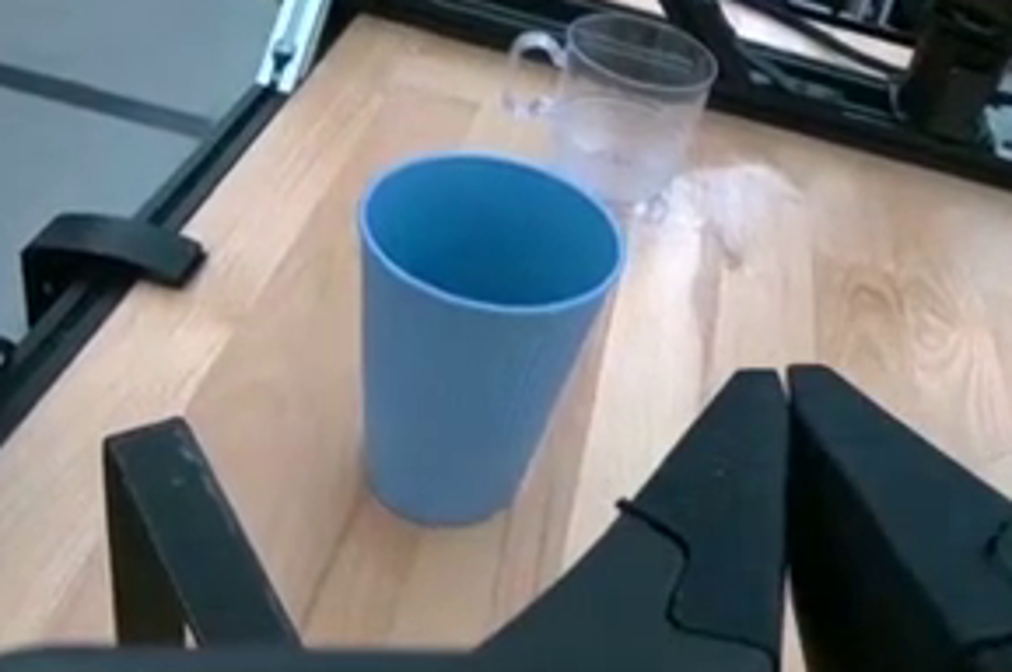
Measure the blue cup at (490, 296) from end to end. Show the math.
Actual size ≈ 12.0 cm
Opposite edges: (490, 155), (490, 516)
Size in pixels = 516 - 155 = 361 px
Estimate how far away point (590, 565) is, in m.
0.07
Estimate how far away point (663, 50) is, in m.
0.56
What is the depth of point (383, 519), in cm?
37.5
